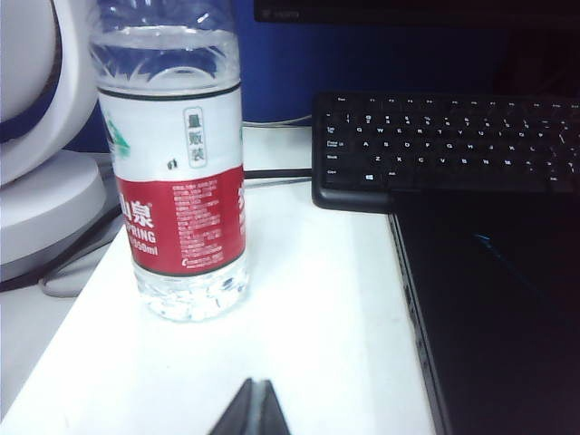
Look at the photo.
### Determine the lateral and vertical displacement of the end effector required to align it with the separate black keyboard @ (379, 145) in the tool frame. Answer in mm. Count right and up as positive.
+80, -43

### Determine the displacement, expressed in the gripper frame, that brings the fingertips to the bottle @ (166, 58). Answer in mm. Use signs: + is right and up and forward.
-43, +56, +107

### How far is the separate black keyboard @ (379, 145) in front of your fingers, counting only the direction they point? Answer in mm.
294

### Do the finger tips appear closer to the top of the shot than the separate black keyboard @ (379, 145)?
no

